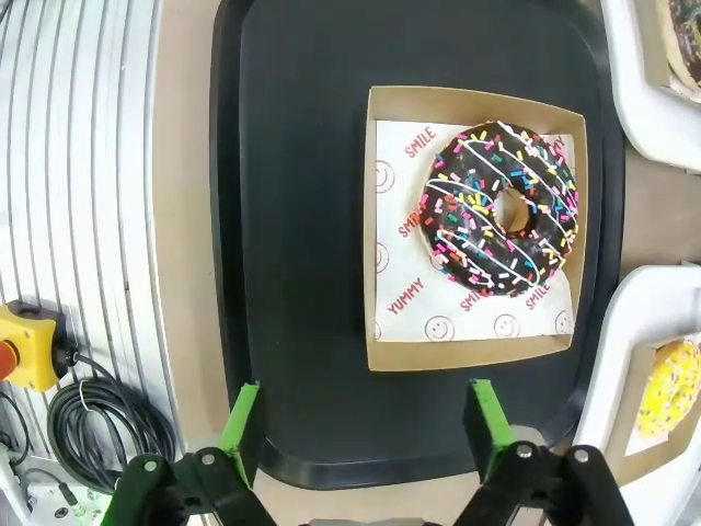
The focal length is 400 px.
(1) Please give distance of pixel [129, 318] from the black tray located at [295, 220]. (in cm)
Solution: 25.6 centimetres.
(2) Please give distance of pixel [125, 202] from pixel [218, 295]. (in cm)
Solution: 21.2 centimetres.
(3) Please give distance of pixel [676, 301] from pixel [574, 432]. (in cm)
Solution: 13.8 centimetres.
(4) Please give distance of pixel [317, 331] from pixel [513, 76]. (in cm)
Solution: 20.4 centimetres.
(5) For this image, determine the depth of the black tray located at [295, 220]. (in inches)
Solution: 8.7 inches.
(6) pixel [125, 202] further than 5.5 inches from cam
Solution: Yes.
